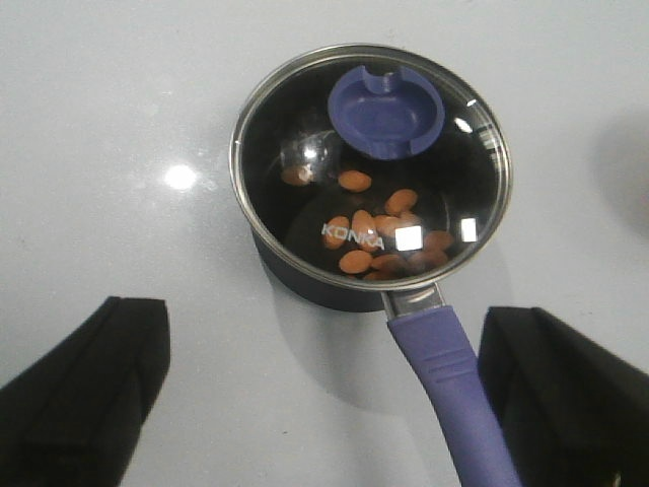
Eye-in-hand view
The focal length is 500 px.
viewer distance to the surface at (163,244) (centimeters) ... 36.5
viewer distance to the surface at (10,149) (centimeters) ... 38.4
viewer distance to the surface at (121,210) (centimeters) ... 37.2
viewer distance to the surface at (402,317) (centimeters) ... 27.7
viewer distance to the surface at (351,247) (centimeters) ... 36.5
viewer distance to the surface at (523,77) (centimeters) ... 45.0
